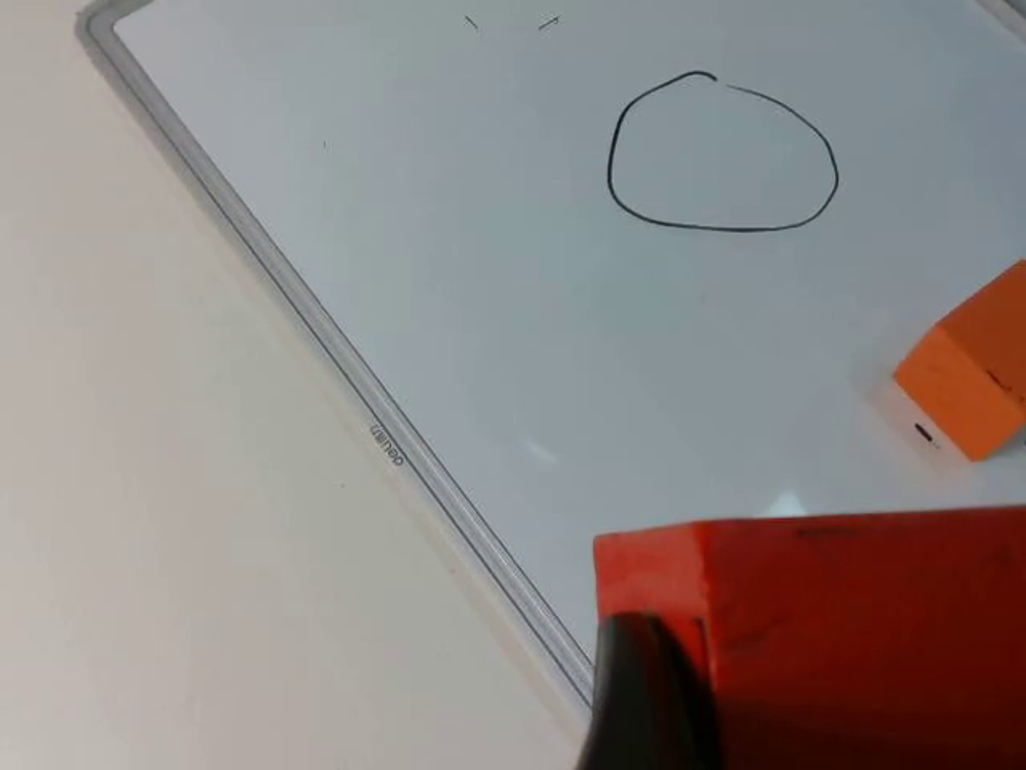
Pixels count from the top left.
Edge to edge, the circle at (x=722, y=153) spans 0.11 meters.
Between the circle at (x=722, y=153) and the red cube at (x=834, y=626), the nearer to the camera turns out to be the red cube.
